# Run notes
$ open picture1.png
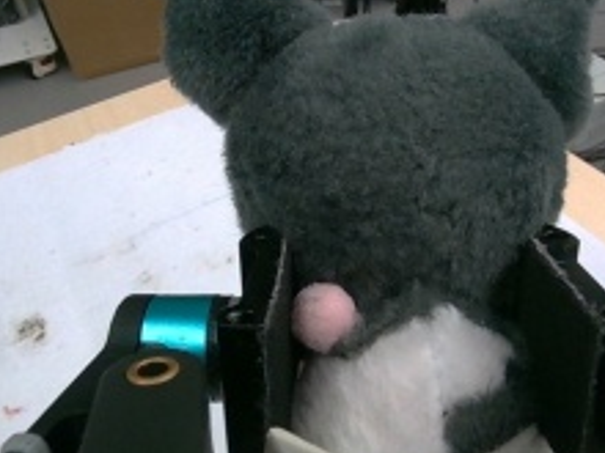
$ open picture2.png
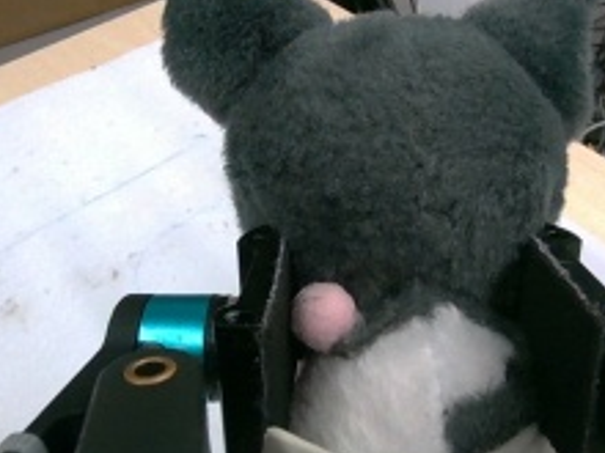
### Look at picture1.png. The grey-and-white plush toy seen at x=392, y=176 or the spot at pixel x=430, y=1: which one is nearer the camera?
The grey-and-white plush toy seen at x=392, y=176.

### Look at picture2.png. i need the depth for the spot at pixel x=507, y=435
3.0 inches.

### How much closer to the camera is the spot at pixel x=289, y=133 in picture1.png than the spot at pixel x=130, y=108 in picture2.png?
13.7 inches.

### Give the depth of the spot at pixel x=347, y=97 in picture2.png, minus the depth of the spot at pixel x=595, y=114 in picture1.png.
-52.0 inches.

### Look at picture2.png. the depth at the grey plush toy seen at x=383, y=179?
2.9 inches.

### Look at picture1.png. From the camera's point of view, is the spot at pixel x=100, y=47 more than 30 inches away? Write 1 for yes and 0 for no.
1

